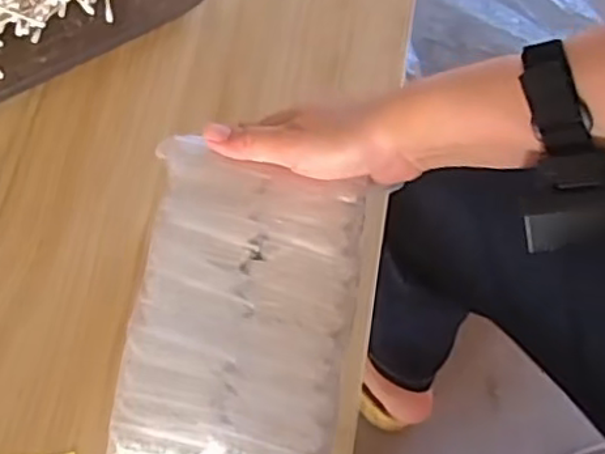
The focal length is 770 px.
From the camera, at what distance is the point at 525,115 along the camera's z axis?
391mm

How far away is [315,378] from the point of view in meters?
0.429

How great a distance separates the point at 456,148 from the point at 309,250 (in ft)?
0.336

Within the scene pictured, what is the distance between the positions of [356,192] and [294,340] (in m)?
0.095

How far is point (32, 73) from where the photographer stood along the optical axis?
0.578 meters

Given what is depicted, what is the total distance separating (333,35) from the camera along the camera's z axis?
60.3 cm

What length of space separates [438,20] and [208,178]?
626 mm

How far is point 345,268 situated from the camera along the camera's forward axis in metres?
0.452

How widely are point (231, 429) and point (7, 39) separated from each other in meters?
0.356

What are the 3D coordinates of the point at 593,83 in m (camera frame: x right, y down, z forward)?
(0.142, -0.072, 0.378)

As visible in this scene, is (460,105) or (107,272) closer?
(460,105)

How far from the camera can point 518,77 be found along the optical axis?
386 mm

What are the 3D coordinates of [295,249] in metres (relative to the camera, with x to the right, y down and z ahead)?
(-0.005, 0.011, 0.451)

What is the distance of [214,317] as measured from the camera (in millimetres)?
436

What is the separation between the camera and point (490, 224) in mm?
539

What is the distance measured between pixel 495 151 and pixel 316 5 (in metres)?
0.251

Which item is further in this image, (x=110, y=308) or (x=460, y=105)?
(x=110, y=308)

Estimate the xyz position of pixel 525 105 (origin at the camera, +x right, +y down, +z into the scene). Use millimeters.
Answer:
(112, -62, 388)

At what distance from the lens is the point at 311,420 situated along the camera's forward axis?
16.49 inches

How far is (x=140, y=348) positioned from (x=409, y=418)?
58.0cm
